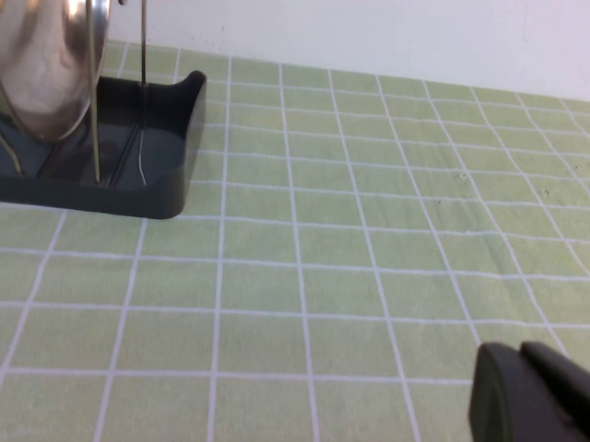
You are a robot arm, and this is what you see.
Question: quick q: the spot at pixel [362, 388] under 0.47 meters from the cam?
Answer: Yes.

Question: How far is the spot at pixel [250, 40] from where the picture was taken, in m? Round it. Number only.
Answer: 0.56

Question: How far away does the spot at pixel [403, 325] sit from the point where this was shot, in m? Round it. Number only.
Answer: 0.34

Question: Estimate how far from the lens the spot at pixel [208, 265] is. Answer in m. Round it. Number only.
Answer: 0.35

